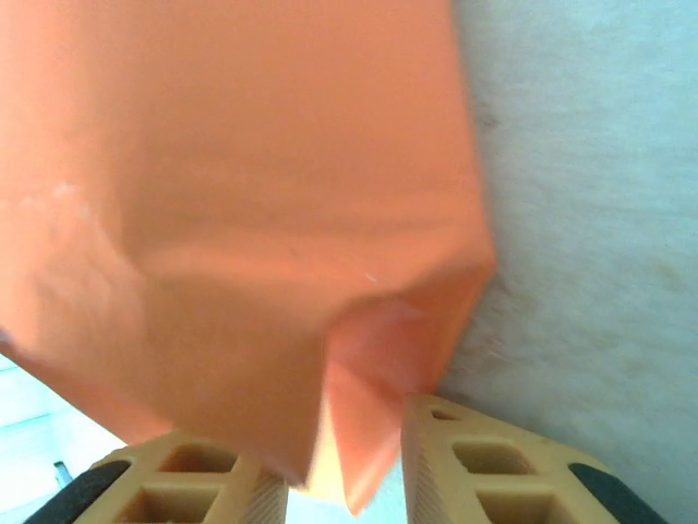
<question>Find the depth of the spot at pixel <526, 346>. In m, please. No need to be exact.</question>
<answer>The camera is 0.08 m from the spot at pixel <526, 346>.</answer>
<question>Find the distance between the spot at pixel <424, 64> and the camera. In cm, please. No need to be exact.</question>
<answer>Approximately 8 cm.</answer>
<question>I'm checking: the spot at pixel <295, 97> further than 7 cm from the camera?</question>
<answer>Yes</answer>
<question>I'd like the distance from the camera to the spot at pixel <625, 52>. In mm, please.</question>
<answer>Depth: 61 mm.</answer>
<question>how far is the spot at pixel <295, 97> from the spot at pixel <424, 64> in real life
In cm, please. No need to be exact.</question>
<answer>approx 3 cm</answer>
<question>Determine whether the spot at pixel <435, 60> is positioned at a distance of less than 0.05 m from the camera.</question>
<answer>No</answer>
